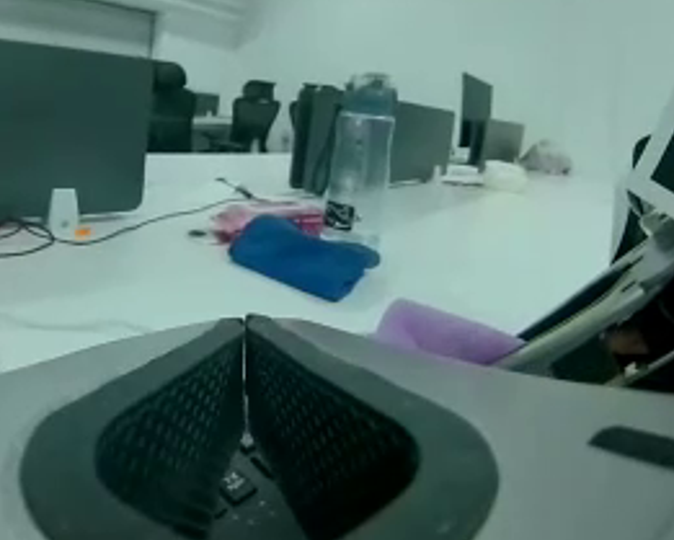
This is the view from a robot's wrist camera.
- Less than 44 inches between the lens and the spot at x=468, y=148?
= no
- depth of the spot at x=262, y=298
[inches] Digits only.
= 16.6
- Quick one: the spot at x=419, y=432 or the spot at x=577, y=24, which is farther out from the camera?
= spot at x=577, y=24
- What is the distance between the camera and the spot at x=556, y=238? [inches] Digits only.
= 32.0
